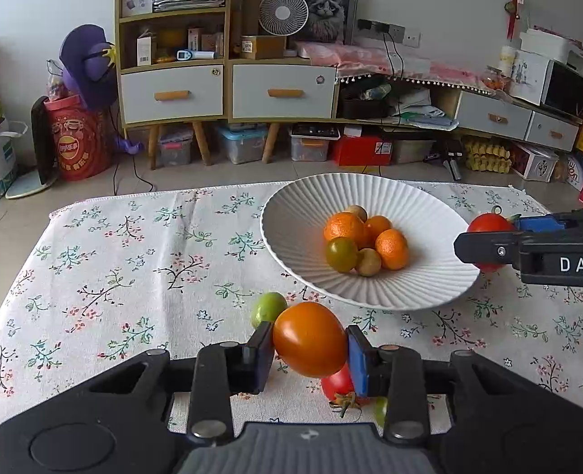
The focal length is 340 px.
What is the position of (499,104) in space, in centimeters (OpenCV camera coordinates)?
(90.4, -59.8, 119.6)

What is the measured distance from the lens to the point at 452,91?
3.887 feet

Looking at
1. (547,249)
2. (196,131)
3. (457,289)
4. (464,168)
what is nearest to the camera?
(547,249)

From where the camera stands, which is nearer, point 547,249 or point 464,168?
point 547,249

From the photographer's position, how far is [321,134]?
47.91 inches

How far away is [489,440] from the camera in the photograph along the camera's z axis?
0.05 meters

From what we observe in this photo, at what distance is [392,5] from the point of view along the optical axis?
115.7 centimetres

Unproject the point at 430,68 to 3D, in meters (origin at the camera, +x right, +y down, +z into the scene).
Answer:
(0.543, -0.680, 1.141)

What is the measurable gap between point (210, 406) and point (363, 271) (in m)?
0.23

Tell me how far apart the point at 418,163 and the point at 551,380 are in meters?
1.29

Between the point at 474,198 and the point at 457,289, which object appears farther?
the point at 474,198

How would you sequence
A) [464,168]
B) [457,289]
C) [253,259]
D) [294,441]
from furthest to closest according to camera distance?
[464,168] → [253,259] → [457,289] → [294,441]

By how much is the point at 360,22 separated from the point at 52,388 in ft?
4.93

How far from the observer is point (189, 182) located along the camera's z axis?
1126 millimetres

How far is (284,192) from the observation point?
1.117 feet

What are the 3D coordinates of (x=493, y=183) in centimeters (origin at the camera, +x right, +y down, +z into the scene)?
(92.0, -25.9, 132.8)

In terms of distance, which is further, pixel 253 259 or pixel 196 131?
pixel 196 131

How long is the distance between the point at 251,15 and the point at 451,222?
3.564ft

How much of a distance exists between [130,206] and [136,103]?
2.676 feet

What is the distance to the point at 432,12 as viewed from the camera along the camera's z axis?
1179 mm

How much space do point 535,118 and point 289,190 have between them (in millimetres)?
1591

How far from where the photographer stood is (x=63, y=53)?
82.3cm

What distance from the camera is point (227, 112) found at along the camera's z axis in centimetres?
110.1
